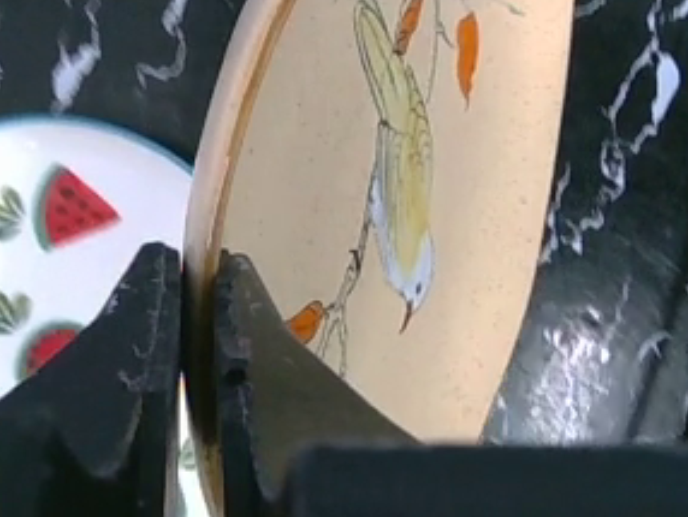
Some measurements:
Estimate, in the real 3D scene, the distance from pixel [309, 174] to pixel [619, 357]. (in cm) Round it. 26cm
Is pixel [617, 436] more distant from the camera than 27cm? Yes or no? Yes
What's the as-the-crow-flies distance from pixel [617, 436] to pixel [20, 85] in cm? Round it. 28cm
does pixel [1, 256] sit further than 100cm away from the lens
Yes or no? No
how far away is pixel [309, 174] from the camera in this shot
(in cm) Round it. 16cm
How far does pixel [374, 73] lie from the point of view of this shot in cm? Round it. 17cm
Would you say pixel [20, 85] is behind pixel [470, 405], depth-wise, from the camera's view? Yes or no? Yes
